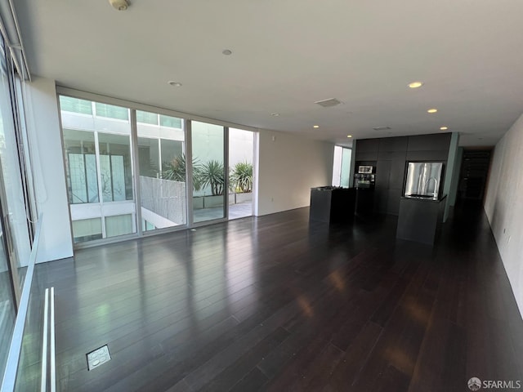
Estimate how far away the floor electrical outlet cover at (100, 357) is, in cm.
177.1
